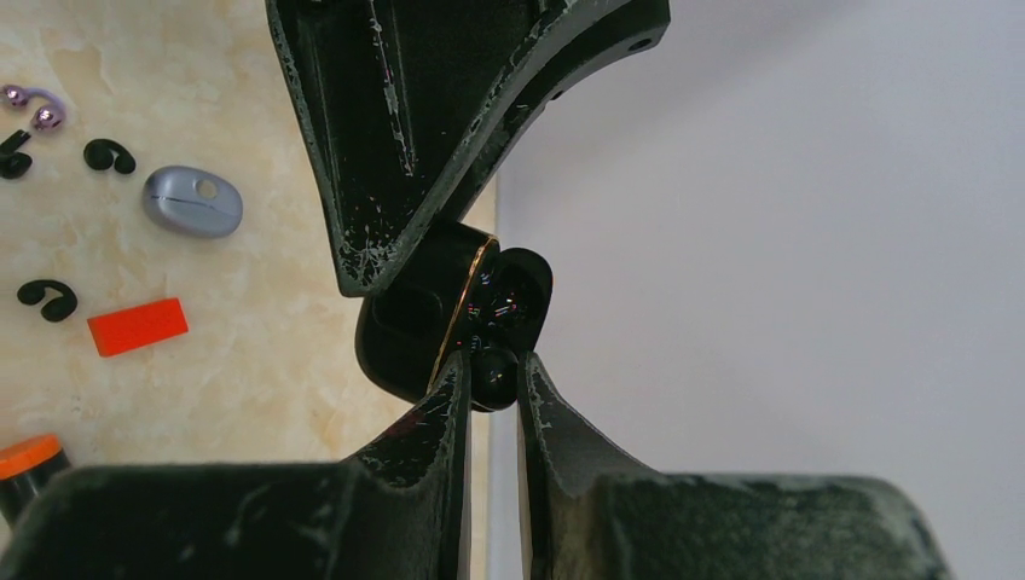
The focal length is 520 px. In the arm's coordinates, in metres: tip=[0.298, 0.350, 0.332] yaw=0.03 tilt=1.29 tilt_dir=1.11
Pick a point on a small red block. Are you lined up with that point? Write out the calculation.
Small red block: pixel (139, 326)
Spot straight below the gripper: (55, 365)
Gap right in the picture ≈ 0.037 m
Gap up in the picture ≈ 0.025 m
Picture right, in the arm's axes = (cos(yaw), sin(yaw)) = (cos(0.03), sin(0.03)) = (1.000, 0.030)
Picture up, in the arm's axes = (-sin(yaw), cos(yaw)) = (-0.030, 1.000)
Move = gap right × picture right + gap up × picture up = 0.037 × (1.000, 0.030) + 0.025 × (-0.030, 1.000) = (0.036, 0.026) m
Target = tip + move = (0.298, 0.350) + (0.036, 0.026) = (0.334, 0.376) m
Length of the move = √(0.036² + 0.026²) = 0.044 m
Lined up (within 0.02 m)? 0.044 ≥ 0.02, so no
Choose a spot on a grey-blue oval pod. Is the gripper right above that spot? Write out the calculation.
Grey-blue oval pod: pixel (194, 199)
Spot straight below the gripper: (55, 365)
Gap right in the picture ≈ 0.054 m
Gap up in the picture ≈ 0.112 m
Picture right, in the arm's axes = (cos(yaw), sin(yaw)) = (cos(0.03), sin(0.03)) = (1.000, 0.030)
Picture up, in the arm's axes = (-sin(yaw), cos(yaw)) = (-0.030, 1.000)
Move = gap right × picture right + gap up × picture up = 0.054 × (1.000, 0.030) + 0.112 × (-0.030, 1.000) = (0.051, 0.114) m
Target = tip + move = (0.298, 0.350) + (0.051, 0.114) = (0.349, 0.464) m
Length of the move = √(0.051² + 0.114²) = 0.125 m
Lined up (within 0.02 m)? 0.125 ≥ 0.02, so no
